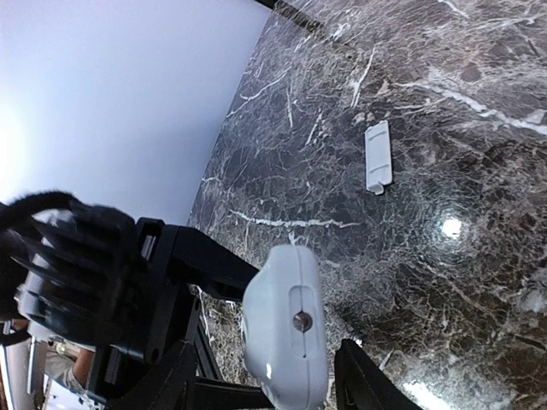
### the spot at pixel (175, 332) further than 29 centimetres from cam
no

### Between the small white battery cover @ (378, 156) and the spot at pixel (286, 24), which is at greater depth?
The spot at pixel (286, 24) is the farther one.

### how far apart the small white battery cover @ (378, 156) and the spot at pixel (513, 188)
About 10.9 centimetres.

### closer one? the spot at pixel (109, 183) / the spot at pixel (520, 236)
Pretty sure it's the spot at pixel (520, 236).

